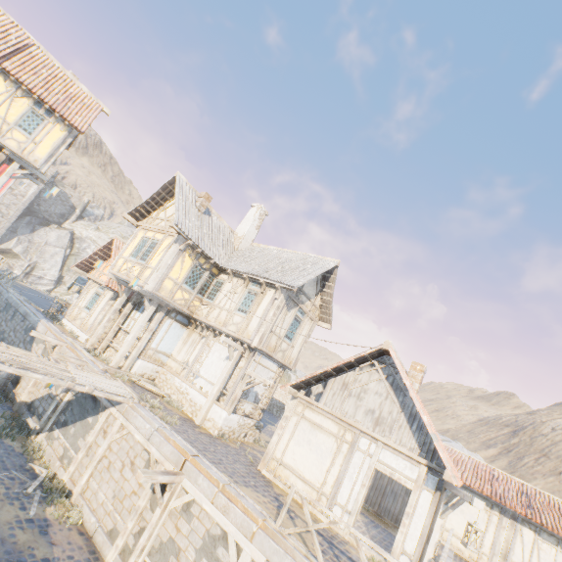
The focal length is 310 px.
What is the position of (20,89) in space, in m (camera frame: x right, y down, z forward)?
(-12.98, -9.48, 16.13)

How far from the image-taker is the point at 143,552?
812 centimetres

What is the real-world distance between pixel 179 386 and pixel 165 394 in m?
0.70

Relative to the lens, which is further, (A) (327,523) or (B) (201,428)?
(B) (201,428)

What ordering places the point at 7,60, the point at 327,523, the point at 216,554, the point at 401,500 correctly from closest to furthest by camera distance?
the point at 327,523
the point at 216,554
the point at 401,500
the point at 7,60

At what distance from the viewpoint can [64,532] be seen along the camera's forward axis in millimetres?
8791

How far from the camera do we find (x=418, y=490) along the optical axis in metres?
8.98

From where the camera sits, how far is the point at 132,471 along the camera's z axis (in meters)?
9.71

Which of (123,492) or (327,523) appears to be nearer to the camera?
(327,523)

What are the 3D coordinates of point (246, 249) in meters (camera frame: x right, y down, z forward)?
(-2.15, -1.92, 19.53)

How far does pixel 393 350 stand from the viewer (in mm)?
10516

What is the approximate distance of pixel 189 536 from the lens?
7.91m

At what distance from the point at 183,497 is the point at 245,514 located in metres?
2.03

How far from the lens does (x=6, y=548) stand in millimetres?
7465

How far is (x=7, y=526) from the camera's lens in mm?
8081

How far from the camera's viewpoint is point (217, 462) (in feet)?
32.9

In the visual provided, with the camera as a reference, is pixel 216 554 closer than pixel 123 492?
Yes

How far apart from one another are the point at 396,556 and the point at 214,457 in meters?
6.02

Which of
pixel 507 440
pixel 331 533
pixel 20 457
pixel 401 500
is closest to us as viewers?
pixel 331 533

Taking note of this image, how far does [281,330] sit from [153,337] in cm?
647

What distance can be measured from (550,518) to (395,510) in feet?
23.2

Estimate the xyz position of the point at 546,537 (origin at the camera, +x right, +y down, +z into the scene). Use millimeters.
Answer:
(11756, 11350, 13302)

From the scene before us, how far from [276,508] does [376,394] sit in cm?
477
